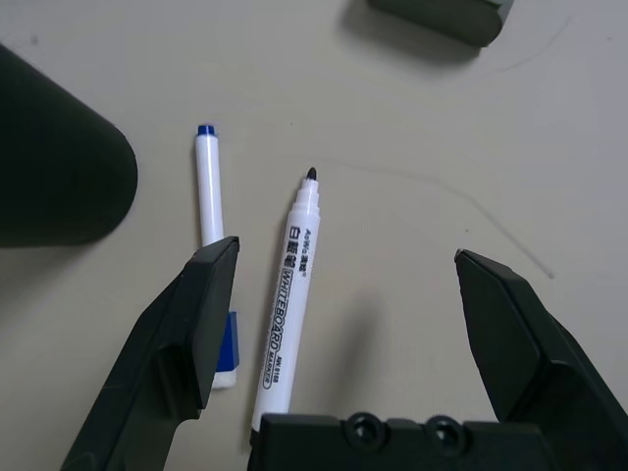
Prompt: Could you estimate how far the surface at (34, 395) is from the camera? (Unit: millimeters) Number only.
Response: 173

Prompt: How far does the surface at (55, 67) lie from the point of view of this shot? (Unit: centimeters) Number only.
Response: 18.3

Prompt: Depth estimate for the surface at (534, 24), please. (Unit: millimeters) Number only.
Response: 172

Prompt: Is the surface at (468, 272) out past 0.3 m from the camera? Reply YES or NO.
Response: NO

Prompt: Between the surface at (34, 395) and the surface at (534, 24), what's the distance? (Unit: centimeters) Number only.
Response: 27.8

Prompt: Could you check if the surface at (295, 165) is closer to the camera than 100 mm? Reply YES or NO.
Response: NO

